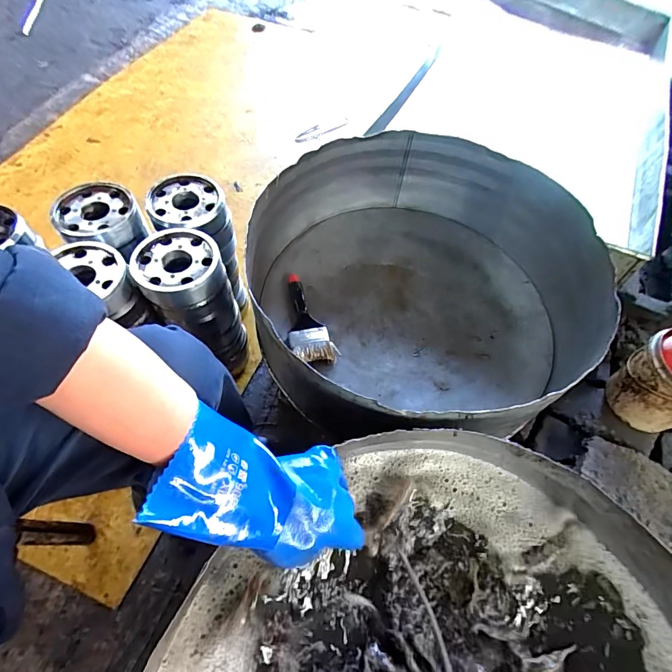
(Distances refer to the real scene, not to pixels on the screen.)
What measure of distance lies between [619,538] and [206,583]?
46.7cm

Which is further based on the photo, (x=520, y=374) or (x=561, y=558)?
(x=520, y=374)

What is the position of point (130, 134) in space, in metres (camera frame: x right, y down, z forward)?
(-0.628, -0.618, 1.199)

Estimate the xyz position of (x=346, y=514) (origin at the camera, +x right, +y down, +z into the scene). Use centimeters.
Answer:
(1.0, 18.0, 39.3)

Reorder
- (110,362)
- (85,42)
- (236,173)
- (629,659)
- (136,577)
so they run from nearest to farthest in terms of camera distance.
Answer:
(110,362) → (629,659) → (136,577) → (236,173) → (85,42)

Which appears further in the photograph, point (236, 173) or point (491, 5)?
point (491, 5)

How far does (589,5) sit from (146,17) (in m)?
1.807

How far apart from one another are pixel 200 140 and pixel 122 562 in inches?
45.00

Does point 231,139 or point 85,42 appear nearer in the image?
point 231,139

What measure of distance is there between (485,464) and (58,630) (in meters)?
0.720

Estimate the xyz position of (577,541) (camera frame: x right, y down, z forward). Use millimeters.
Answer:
(290, 246, 470)

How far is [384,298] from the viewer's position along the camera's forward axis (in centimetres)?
77.0

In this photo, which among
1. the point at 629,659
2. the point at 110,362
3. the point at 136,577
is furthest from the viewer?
the point at 136,577

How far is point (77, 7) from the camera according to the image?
4.834 feet

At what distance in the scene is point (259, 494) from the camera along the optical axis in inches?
13.95

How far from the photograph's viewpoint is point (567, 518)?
1.591 feet

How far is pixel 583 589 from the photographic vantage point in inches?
17.75

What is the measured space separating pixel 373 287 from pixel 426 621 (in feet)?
1.783

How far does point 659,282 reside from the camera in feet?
3.476

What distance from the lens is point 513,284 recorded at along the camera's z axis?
2.686 ft

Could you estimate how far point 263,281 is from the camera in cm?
77.5

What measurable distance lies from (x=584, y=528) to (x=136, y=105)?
5.122ft

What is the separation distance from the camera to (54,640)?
0.621m
